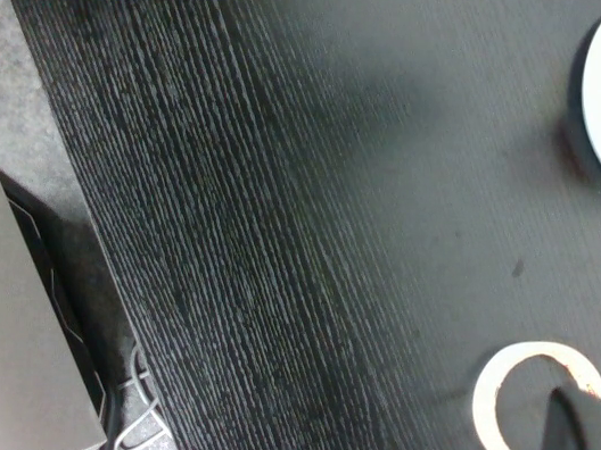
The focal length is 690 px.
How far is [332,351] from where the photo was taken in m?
0.455

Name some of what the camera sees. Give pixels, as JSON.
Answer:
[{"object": "tape ring", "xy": [490, 403]}]

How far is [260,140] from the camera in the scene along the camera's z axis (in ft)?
1.504

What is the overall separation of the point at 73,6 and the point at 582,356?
41.4cm

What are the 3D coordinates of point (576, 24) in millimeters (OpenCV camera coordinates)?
(205, -149, 515)

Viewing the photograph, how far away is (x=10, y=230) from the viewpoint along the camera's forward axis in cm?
115.3

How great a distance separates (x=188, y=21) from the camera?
457mm

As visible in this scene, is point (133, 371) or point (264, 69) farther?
point (133, 371)

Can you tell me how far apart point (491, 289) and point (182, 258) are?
0.215 m

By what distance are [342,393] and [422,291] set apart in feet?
0.293

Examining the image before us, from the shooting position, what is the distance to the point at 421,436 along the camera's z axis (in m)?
0.462

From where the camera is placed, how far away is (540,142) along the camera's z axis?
0.501 metres

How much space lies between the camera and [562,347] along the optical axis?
19.16 inches

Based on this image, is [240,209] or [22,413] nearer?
[240,209]

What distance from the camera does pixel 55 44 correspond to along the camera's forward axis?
440 millimetres

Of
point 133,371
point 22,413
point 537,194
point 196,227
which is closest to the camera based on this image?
point 196,227

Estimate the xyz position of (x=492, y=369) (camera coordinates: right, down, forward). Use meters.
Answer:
(0.134, 0.102, 0.476)

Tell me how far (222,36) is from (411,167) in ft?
0.507
